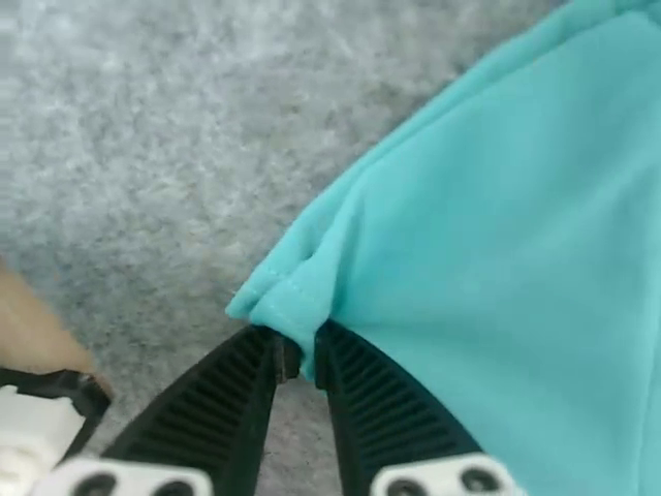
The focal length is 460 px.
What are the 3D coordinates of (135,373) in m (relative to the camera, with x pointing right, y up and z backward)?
(-0.055, -0.034, -0.126)

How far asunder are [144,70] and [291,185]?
0.036 metres

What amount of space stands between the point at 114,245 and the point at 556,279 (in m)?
0.103

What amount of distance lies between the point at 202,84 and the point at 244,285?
0.046m

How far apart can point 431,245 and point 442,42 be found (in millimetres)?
42

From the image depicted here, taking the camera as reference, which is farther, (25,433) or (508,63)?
(25,433)

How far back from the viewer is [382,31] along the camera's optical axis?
3.41 inches

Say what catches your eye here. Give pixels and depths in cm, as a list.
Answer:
- teal shirt (485,259): 10.8 cm

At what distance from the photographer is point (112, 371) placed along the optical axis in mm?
126

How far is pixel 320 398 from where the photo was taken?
0.131 metres

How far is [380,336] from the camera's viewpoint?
0.393 ft

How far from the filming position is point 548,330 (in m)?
0.116

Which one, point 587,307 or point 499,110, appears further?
point 587,307

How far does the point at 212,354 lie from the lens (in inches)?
4.13

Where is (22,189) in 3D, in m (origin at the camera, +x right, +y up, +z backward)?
(-0.069, 0.013, -0.101)

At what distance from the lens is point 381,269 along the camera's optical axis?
0.362ft

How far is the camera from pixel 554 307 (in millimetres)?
113
